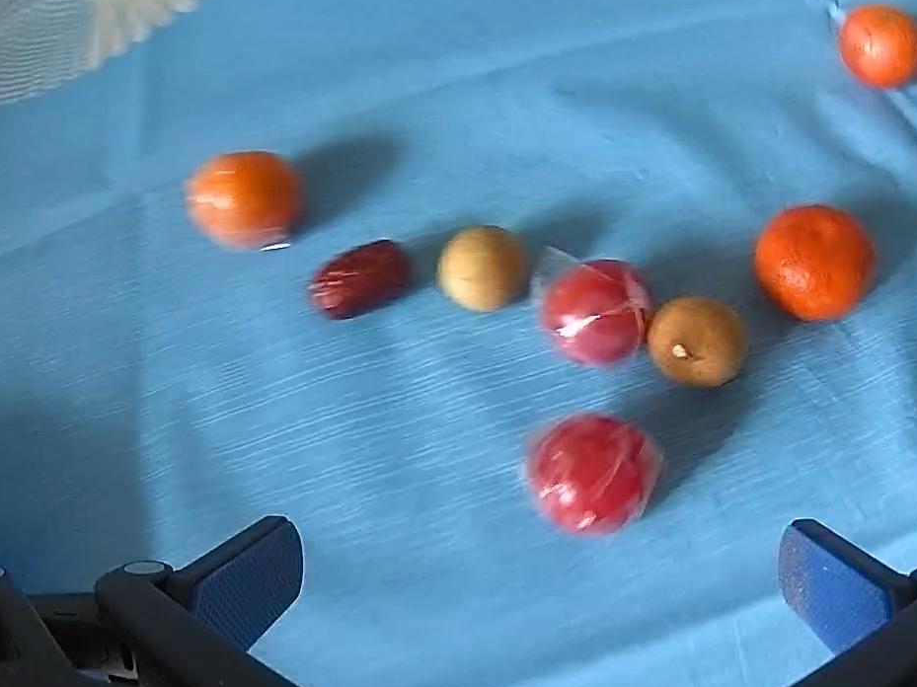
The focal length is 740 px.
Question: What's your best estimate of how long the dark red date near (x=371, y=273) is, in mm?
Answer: 33

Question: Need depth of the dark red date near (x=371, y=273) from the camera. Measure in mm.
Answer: 221

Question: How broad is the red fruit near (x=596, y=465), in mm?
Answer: 32

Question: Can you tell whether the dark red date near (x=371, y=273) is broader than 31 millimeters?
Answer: no

